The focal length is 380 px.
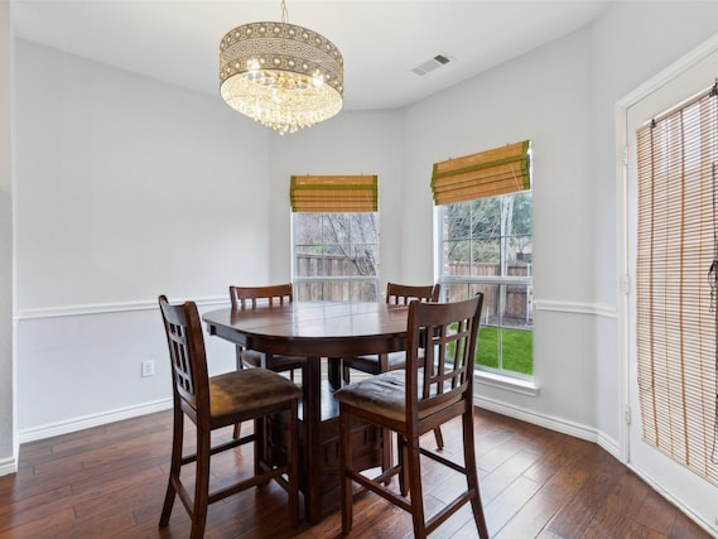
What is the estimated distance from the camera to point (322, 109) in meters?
2.10

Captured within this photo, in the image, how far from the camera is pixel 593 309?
7.79 ft

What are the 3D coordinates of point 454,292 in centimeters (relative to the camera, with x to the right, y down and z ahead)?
(84, 20, 329)

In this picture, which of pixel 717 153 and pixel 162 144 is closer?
pixel 717 153

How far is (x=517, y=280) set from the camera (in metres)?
2.84

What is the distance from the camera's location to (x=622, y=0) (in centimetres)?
207

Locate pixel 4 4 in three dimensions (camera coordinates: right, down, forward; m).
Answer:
(-1.86, -1.39, 2.01)

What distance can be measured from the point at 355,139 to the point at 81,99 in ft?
6.93

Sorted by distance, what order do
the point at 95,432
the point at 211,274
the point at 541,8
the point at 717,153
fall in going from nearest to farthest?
the point at 717,153 < the point at 541,8 < the point at 95,432 < the point at 211,274

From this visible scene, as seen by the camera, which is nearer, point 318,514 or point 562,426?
point 318,514

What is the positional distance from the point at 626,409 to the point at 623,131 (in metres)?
1.54

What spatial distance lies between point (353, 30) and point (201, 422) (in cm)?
237

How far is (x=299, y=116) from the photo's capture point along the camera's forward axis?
2.12m

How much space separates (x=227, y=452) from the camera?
2.28 meters

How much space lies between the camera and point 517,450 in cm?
229

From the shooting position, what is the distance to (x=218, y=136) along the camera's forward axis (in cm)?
332

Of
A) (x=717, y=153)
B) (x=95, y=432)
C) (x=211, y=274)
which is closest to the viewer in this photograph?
(x=717, y=153)

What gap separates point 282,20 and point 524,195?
199 cm

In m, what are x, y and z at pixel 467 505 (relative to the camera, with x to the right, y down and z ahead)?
(0.51, 1.10, 1.76)

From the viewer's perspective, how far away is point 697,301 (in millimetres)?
1617

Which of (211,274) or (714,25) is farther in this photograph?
(211,274)

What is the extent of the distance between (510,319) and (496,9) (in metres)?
2.07

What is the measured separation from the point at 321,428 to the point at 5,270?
189 centimetres
